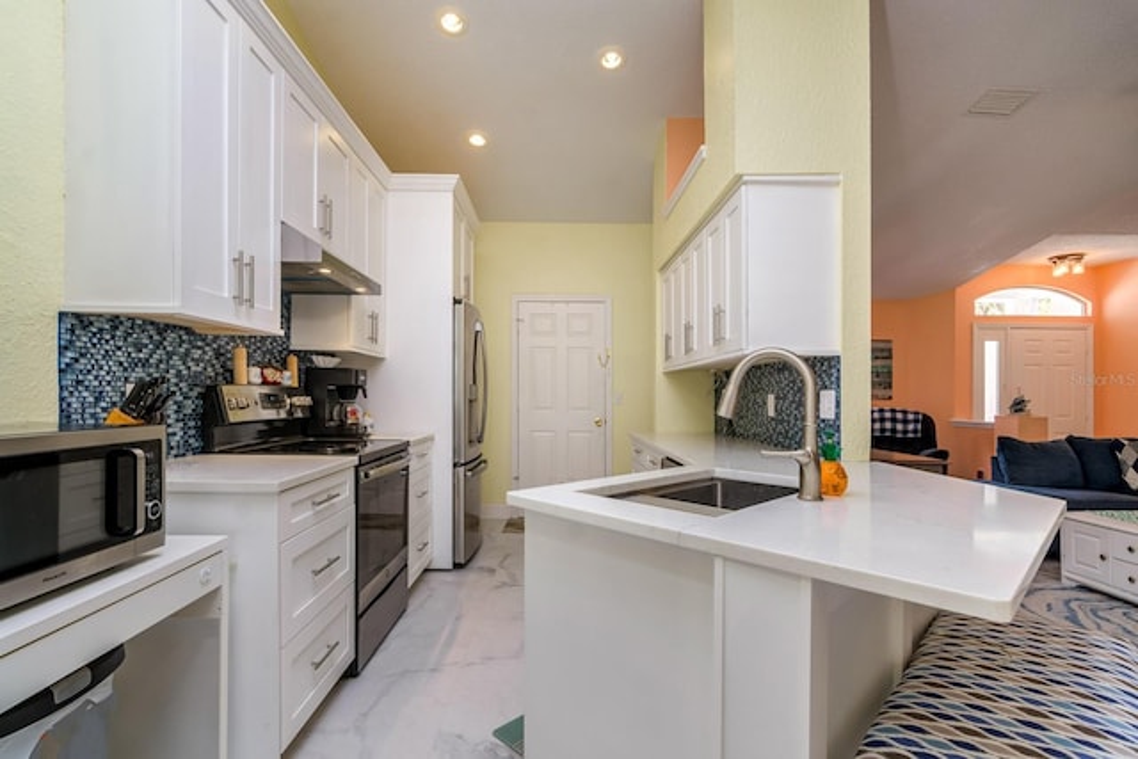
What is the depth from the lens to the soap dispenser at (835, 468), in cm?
129.1
